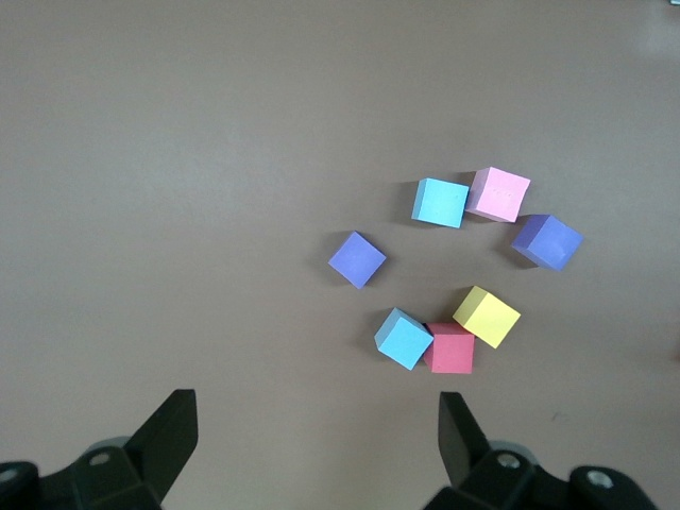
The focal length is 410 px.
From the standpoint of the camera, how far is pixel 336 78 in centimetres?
61.9

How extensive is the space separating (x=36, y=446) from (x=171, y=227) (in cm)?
43.5

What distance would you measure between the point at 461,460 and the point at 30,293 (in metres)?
0.754

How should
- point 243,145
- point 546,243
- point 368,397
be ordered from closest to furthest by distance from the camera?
point 546,243 < point 243,145 < point 368,397

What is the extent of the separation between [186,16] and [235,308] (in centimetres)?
44.8

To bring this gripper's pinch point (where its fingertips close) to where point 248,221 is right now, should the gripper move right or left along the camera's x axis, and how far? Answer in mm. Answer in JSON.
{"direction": "left", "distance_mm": 138}

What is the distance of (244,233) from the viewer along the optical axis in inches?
25.34

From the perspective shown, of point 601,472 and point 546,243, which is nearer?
point 601,472

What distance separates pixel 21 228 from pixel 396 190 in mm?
591

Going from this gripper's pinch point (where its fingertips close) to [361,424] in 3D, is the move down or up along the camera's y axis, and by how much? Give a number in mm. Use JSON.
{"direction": "down", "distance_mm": 210}

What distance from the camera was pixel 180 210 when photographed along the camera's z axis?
63.9 cm

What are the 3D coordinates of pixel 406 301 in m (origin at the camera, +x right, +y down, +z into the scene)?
(0.100, 0.066, 0.657)

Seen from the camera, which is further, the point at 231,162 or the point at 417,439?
the point at 417,439

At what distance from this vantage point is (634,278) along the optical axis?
65.3 cm

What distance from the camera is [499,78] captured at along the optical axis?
62.0 centimetres

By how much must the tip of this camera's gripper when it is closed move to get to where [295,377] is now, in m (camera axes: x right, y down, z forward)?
(-0.067, 0.130, 0.505)

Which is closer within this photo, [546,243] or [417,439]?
[546,243]

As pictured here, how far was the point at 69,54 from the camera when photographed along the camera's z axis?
0.614 m

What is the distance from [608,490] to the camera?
0.091m

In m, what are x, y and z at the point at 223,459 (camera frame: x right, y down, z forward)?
(-0.200, 0.334, 0.684)

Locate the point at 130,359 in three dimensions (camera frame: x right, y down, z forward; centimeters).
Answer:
(-34.6, 16.3, 66.4)

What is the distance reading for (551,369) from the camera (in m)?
0.668

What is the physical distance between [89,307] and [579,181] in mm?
800

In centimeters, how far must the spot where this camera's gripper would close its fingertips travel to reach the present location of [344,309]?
49.4

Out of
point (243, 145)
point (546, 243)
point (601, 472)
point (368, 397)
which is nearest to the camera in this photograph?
point (601, 472)

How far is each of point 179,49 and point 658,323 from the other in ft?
2.840

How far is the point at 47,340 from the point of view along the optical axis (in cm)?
66.0
